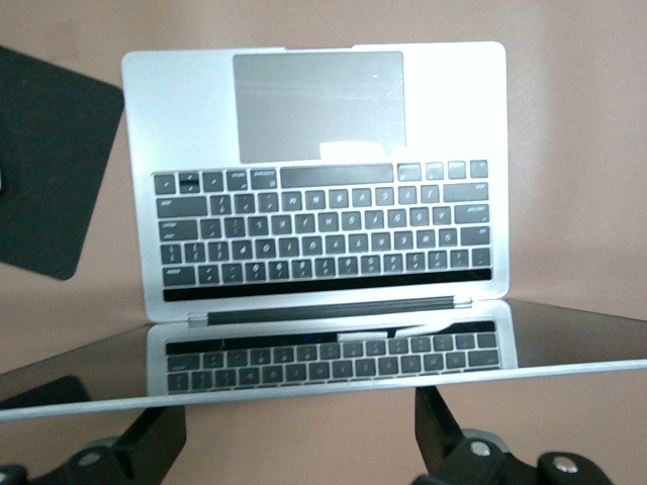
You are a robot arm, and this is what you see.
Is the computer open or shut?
It is open
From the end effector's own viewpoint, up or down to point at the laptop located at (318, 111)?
Up.
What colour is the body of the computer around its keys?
The body around the keys is silver.
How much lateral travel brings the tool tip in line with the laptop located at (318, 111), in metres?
Right: 0.004 m.
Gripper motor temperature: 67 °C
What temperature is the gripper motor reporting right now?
The gripper motor is reporting 67 °C.
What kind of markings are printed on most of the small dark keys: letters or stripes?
Letters
